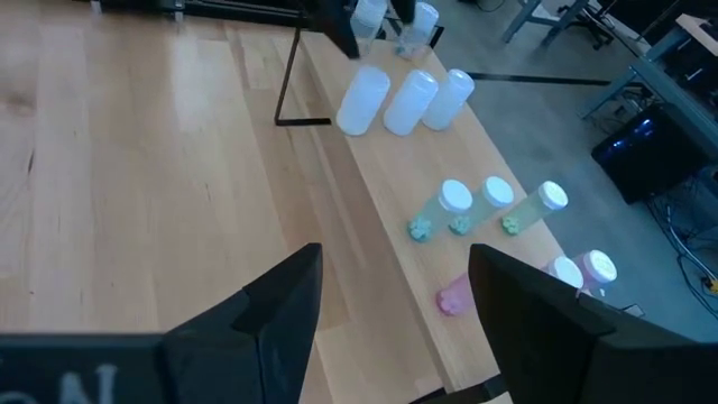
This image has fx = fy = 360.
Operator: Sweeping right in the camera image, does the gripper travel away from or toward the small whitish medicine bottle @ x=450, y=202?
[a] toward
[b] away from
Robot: a
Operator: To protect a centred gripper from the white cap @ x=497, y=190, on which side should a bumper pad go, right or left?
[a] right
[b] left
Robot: a
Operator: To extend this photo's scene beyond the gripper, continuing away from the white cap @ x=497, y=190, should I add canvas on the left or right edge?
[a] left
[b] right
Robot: a
